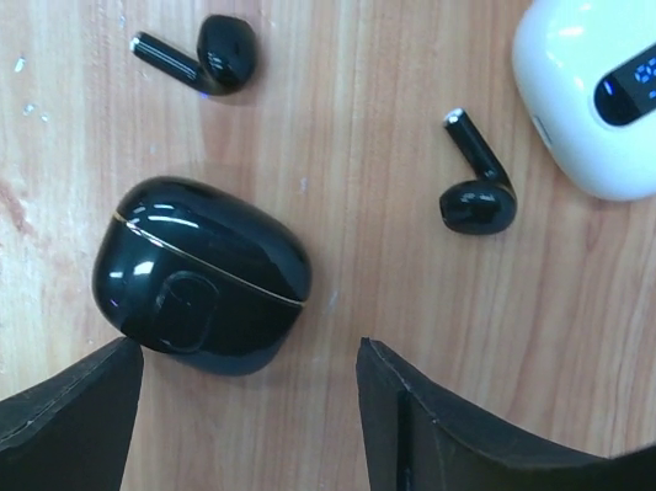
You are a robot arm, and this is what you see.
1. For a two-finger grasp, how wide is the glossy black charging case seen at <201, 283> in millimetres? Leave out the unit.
52
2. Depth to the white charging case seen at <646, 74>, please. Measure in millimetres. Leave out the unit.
108
